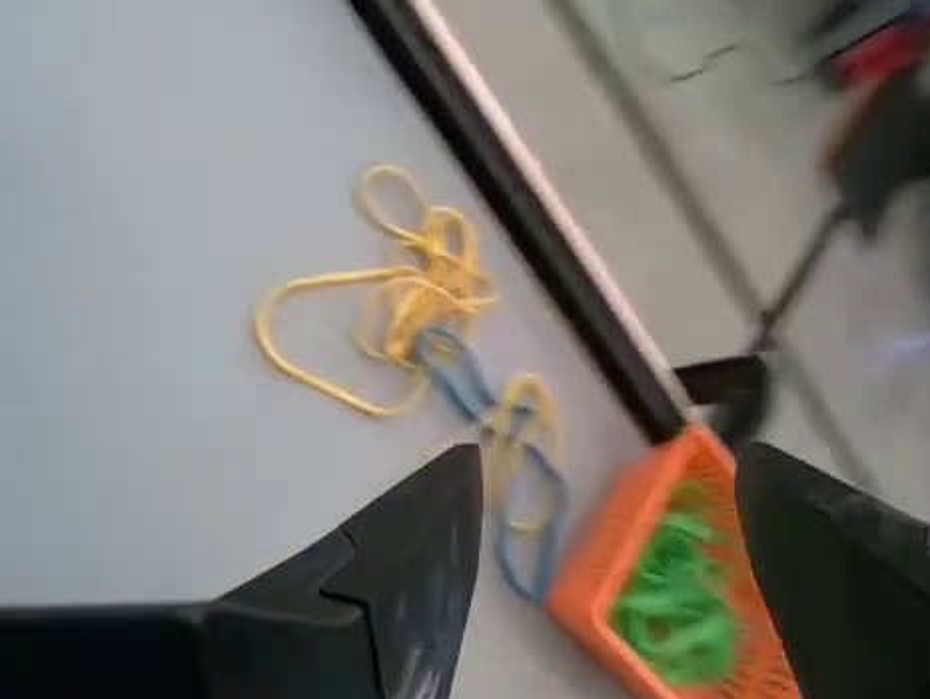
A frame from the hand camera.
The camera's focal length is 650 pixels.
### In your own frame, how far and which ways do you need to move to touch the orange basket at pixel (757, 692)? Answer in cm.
Right by 9.7 cm / down by 22.9 cm / forward by 16.5 cm.

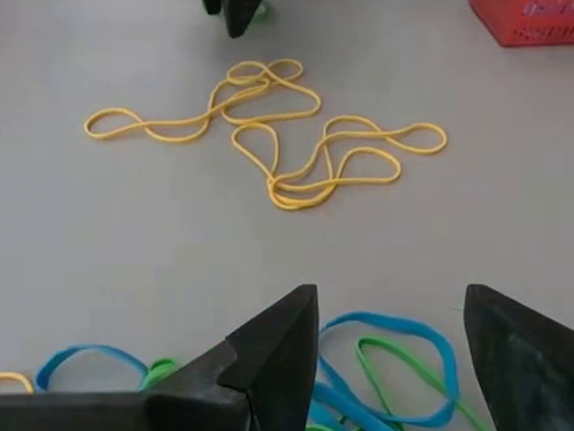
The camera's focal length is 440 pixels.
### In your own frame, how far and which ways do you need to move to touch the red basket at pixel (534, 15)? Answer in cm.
Right by 14.3 cm / up by 10.1 cm / forward by 31.0 cm.

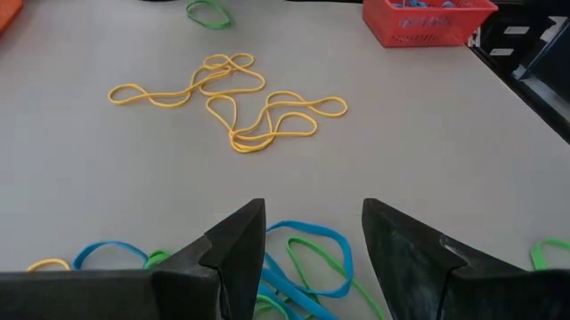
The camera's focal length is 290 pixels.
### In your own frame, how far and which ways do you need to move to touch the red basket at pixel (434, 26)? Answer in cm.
Right by 18.2 cm / up by 9.6 cm / forward by 32.1 cm.

